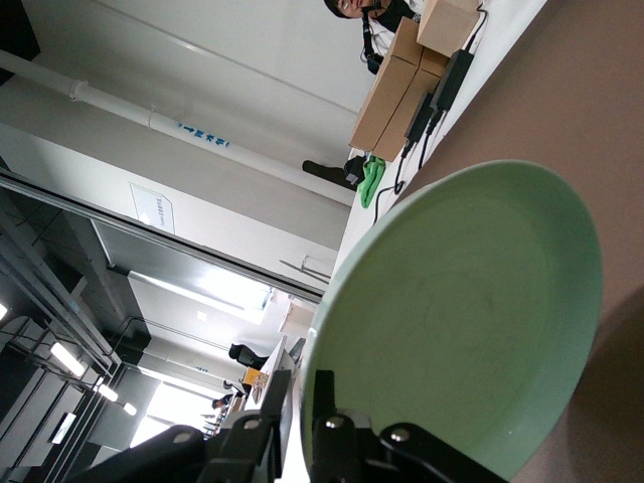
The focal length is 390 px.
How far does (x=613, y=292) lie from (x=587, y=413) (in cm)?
6.9

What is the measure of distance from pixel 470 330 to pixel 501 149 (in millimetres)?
300

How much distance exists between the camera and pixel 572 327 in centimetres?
20.5

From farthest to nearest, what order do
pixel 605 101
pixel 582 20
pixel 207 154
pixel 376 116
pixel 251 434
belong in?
pixel 207 154 → pixel 376 116 → pixel 582 20 → pixel 605 101 → pixel 251 434

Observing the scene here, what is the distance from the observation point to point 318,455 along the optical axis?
9.7 centimetres

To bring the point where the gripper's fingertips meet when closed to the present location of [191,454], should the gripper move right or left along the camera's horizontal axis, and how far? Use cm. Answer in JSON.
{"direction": "left", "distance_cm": 2.6}

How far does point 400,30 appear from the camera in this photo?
3.021ft

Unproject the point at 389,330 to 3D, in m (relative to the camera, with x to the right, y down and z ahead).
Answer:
(0.030, 0.040, 0.182)

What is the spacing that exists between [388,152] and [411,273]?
0.975m

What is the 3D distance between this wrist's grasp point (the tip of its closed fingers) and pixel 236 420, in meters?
0.048

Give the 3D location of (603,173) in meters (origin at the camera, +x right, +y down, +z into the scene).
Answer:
(0.191, -0.050, 0.265)

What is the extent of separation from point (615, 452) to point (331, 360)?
14.9 centimetres

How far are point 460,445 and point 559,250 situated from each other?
11.7cm

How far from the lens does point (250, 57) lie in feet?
9.149

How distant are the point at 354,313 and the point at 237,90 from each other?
3168 mm

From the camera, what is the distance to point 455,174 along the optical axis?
15.8cm

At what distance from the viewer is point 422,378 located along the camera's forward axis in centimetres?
19.8

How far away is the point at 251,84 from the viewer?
9.651 ft

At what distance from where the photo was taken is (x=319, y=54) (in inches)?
104.29

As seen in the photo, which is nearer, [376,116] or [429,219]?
[429,219]

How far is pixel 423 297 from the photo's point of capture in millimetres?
185

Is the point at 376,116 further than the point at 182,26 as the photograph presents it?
No

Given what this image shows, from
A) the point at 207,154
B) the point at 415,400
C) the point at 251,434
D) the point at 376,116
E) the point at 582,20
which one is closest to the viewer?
the point at 251,434

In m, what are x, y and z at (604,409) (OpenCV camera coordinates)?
(0.145, 0.085, 0.202)

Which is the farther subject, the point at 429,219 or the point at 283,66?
the point at 283,66

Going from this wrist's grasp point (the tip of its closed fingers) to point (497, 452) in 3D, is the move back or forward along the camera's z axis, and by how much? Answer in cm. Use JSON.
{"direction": "forward", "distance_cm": 4.3}

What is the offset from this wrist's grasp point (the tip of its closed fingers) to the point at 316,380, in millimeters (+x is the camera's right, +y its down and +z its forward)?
(7, -10, -15)
